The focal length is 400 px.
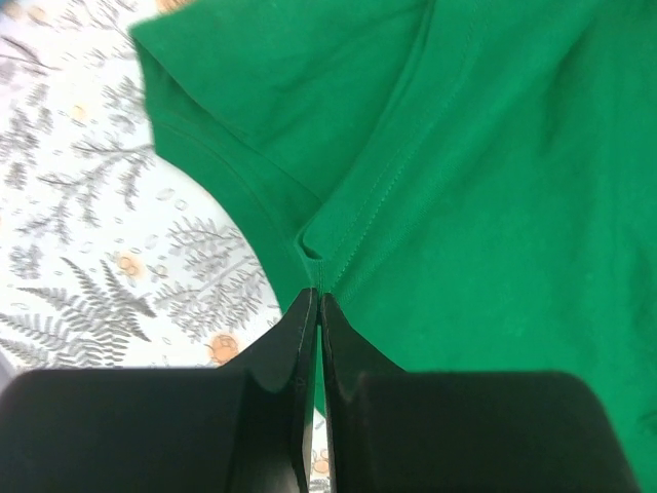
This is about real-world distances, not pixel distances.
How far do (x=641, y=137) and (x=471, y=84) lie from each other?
0.088 metres

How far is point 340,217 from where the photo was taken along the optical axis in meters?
0.225

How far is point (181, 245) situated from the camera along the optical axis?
0.248 metres

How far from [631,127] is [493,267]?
95mm

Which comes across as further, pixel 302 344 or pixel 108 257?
pixel 108 257

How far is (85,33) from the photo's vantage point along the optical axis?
8.81 inches

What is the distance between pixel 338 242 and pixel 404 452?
0.645 feet

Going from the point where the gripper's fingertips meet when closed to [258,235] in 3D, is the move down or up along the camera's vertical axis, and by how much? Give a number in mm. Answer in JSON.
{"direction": "up", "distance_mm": 27}

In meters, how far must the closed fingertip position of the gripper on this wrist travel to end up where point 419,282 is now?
0.101

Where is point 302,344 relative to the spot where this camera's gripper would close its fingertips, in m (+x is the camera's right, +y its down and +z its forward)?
(-0.003, 0.004, -0.056)

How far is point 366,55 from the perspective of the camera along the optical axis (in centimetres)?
21.1

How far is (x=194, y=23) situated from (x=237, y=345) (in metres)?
0.187

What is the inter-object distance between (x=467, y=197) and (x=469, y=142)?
2.9 cm

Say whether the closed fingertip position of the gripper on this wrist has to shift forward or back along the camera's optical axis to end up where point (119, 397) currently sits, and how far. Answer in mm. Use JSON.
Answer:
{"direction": "back", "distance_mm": 117}

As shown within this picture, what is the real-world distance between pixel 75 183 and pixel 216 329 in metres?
0.126

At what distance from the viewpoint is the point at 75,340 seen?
27.5cm

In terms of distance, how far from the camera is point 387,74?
213 mm

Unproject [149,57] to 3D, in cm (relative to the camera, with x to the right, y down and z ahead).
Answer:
(-9.3, -10.5, 21.7)

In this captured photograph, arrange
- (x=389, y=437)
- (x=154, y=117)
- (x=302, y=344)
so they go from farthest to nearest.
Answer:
(x=154, y=117) > (x=302, y=344) > (x=389, y=437)

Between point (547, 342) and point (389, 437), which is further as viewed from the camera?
point (547, 342)

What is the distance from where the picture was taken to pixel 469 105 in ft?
0.674

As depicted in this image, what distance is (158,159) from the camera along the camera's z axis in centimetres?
23.7

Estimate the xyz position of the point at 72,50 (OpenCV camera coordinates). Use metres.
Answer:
(-0.142, -0.114, 0.227)

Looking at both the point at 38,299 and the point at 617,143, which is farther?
the point at 38,299

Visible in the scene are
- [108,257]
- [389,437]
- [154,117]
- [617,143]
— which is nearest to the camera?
[389,437]

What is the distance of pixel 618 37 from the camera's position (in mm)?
190

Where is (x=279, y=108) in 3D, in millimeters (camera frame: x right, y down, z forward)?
(-22, -77, 220)
